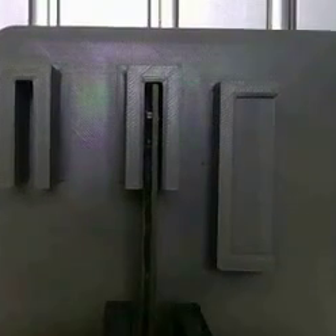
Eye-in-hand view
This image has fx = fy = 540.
Prompt: Is the slotted post located at (152, 129) less than 30cm out from the lens?
Response: yep

Prompt: I want the depth gap: how far behind the spot at (174, 125) is the grey fixture tray located at (319, 312)? [cm] Digits only.
Response: 2.9

Prompt: Determine whether the spot at (85, 168) is located at a distance greater than 40cm from the camera.
Response: nope

Prompt: How far into the scene is the spot at (73, 61), counting from the camera? [cm] Digits only.
Response: 16.8

